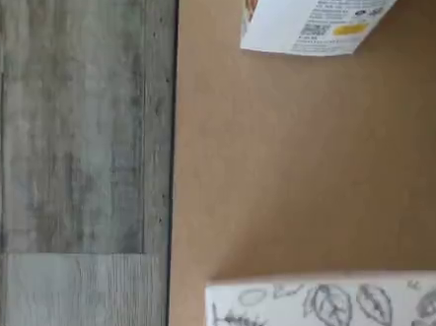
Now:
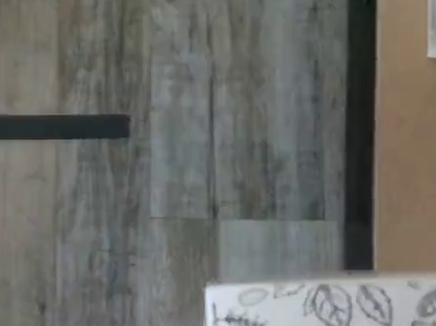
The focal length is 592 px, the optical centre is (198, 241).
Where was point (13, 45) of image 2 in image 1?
out of view
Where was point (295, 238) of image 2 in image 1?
[106, 277]
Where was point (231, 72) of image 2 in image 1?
[28, 66]
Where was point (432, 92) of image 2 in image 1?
[245, 90]
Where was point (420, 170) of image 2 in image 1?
[228, 193]
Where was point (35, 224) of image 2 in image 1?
out of view
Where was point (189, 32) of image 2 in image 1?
out of view
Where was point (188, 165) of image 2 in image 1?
out of view
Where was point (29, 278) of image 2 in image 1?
out of view
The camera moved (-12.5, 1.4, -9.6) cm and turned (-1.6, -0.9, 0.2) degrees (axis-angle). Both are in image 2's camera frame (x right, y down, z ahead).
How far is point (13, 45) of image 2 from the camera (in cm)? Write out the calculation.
Same point in image 1: out of view, so can't triangulate
Depth by eye ≈ 46.1 cm
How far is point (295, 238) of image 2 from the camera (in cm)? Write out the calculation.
Same point in image 1: (106, 277)
Lens distortion: small
With the camera's turn undone = (106, 277) rotated by (1.6, 0.9, -0.2) degrees = (116, 261)
Disparity in x = 116 - 295 = -179 px
Pixels from centre = 116 - 198 = -82 px
Depth = (focal length × move right - pixels from centre × move ahead) / disparity = (592 × (-12.5) - (-82) × (-9.6)) / (-179) = (-7400 - 787.2) / (-179) = -8187.2 / (-179) = 45.7 cm
